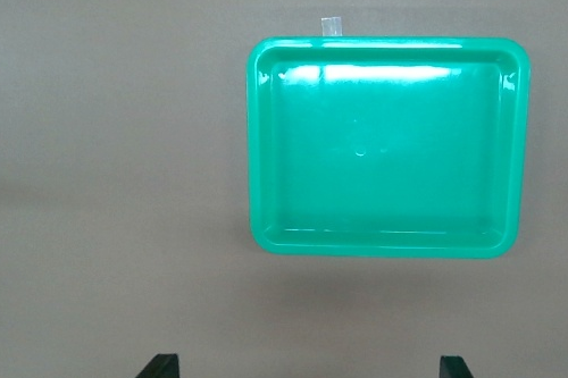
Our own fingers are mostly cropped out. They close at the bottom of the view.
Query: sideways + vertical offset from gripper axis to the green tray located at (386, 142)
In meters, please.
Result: It's 0.071 meters right and 0.099 meters up.
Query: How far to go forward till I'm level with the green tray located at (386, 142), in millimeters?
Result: 406 millimeters along the approach axis.
